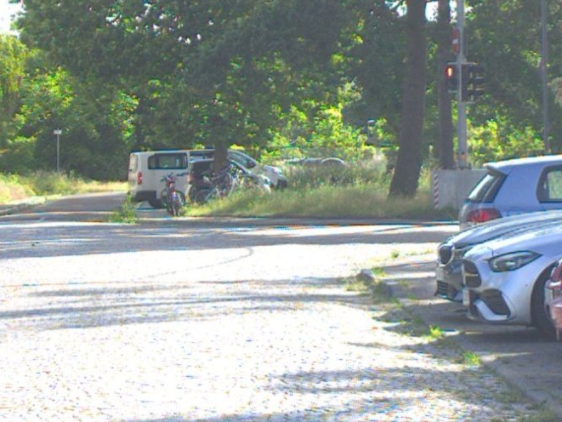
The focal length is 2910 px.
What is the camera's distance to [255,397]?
18.0 meters

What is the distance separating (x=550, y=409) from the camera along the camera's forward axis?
17959 millimetres

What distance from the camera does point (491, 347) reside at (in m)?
23.2

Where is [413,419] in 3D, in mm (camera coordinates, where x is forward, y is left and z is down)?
(17003, -771, 1204)

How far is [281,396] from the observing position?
18327 mm

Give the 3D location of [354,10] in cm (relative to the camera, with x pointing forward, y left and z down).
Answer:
(6983, -174, -475)

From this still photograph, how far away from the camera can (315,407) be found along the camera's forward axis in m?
17.5

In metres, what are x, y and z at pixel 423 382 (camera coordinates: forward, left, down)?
(19.73, -0.97, 1.15)

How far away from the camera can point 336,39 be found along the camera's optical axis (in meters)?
74.0

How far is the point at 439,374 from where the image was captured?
810 inches

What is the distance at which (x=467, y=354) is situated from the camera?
22992mm

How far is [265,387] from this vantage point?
1904 cm
